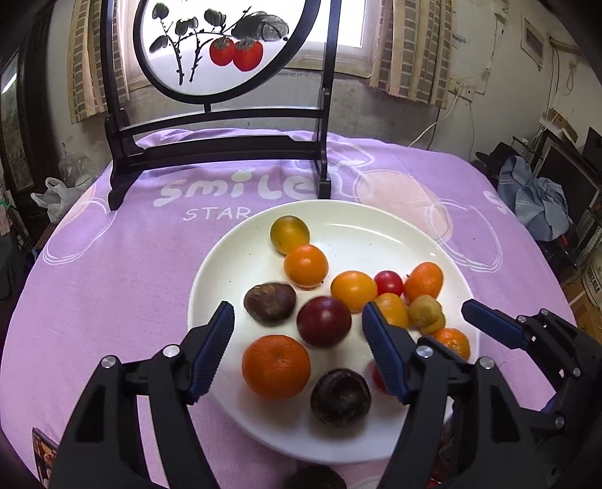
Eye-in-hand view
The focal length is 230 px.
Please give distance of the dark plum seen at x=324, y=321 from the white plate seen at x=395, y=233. 150 millimetres
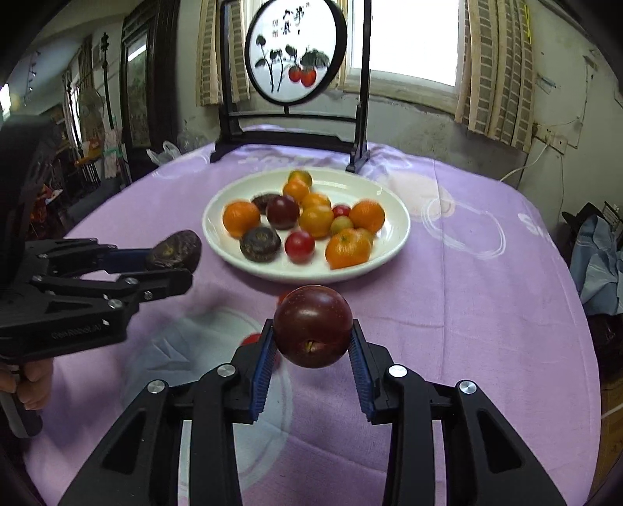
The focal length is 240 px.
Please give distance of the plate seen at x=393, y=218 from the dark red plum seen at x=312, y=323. 239 millimetres
